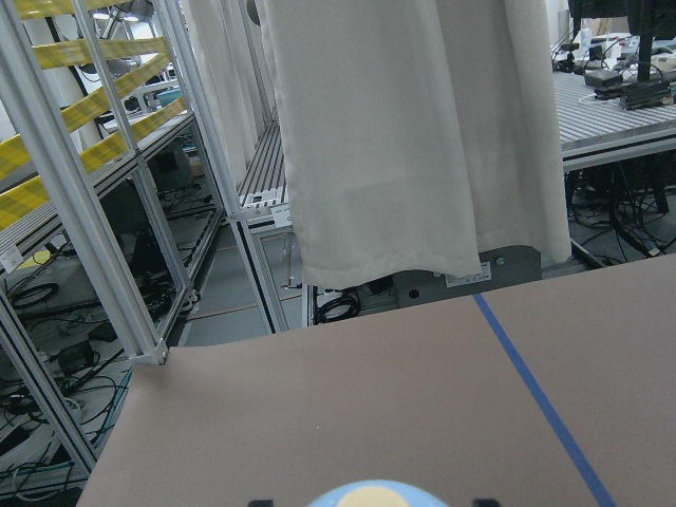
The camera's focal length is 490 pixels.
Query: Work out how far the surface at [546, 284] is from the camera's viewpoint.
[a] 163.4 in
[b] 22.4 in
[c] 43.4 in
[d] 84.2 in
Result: b
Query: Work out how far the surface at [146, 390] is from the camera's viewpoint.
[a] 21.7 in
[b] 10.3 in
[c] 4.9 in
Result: a
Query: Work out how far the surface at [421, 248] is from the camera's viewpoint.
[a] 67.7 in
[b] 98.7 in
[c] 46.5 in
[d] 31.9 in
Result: c
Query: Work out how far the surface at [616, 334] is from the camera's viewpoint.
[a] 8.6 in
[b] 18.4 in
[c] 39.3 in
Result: b
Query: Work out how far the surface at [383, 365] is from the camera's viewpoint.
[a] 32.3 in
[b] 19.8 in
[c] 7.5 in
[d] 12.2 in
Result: b
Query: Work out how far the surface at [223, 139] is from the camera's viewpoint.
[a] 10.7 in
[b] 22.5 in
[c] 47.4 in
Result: c
